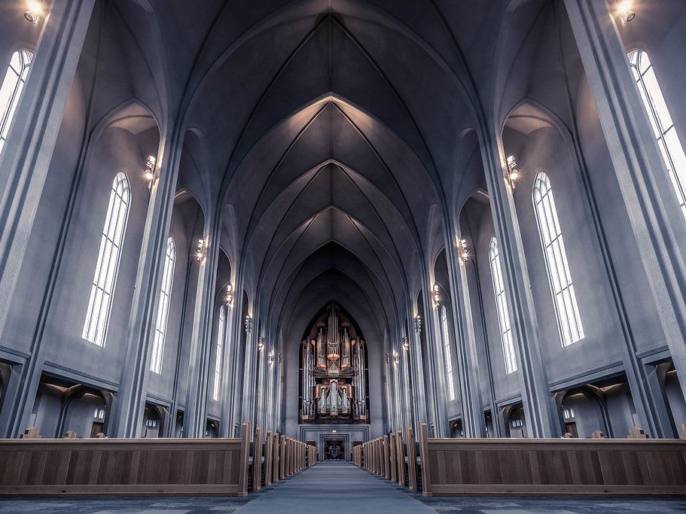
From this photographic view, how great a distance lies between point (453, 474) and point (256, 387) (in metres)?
21.7

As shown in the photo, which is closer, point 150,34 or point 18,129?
point 18,129

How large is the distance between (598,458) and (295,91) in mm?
14742

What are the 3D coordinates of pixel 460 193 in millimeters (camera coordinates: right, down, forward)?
(4174, -2276, 15908)

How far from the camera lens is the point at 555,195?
1359cm

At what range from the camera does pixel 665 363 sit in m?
9.82

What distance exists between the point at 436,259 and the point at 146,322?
1430 cm

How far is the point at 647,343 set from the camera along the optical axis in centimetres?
981

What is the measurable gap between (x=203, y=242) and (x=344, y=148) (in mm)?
8230

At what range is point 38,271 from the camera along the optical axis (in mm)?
10621

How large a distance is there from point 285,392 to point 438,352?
19.6m

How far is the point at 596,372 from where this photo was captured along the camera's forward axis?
445 inches

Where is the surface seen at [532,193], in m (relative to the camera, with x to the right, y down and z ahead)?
(6.33, -2.14, 14.95)

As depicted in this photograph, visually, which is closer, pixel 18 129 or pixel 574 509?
pixel 574 509

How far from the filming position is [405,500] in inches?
231

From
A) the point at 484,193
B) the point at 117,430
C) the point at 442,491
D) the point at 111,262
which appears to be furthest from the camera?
the point at 484,193

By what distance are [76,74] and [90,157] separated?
2.14m

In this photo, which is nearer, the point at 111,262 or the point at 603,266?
the point at 603,266

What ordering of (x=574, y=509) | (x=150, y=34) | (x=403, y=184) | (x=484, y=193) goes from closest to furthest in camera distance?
(x=574, y=509)
(x=150, y=34)
(x=484, y=193)
(x=403, y=184)

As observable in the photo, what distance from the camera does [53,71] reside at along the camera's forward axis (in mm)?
7004

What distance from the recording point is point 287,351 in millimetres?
36099

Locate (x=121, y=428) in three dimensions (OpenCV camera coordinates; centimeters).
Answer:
(-456, 354, 918)

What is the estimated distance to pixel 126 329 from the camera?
1460cm
